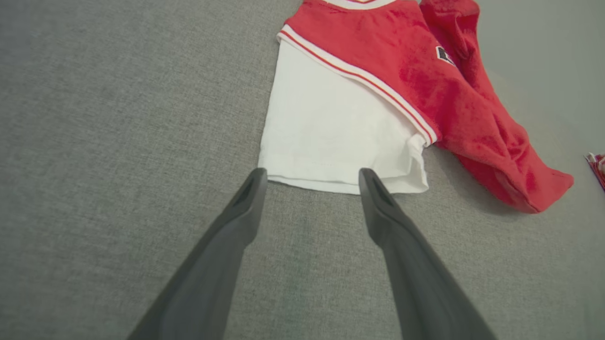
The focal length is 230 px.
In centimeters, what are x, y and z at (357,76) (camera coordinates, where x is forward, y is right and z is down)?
(19.4, 4.7, -7.2)

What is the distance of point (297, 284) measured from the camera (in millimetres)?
128

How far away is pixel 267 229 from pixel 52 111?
132 millimetres

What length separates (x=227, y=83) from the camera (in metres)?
0.16

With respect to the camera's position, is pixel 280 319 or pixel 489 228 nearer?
pixel 280 319

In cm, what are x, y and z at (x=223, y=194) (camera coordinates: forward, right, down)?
(13.1, -4.4, 1.8)

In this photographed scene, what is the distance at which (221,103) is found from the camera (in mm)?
152

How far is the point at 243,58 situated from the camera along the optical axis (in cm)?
17.4

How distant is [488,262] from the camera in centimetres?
18.1

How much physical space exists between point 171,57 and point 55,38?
0.221ft

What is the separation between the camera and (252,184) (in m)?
0.09

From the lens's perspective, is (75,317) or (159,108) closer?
(75,317)

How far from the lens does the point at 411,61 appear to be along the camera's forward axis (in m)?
0.22

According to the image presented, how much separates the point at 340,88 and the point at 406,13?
0.13 metres

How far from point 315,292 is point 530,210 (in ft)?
0.66

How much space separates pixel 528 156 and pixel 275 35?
0.27 m

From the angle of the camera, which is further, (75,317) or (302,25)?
(302,25)

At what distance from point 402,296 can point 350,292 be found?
8.4cm

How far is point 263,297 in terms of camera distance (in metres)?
0.12

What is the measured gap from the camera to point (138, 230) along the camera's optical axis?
0.11m

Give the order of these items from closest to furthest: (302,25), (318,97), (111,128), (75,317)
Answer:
(75,317) < (111,128) < (318,97) < (302,25)

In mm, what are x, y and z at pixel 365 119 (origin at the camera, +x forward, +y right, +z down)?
(182, 50, -34)

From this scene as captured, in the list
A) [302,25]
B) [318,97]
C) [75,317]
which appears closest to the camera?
[75,317]
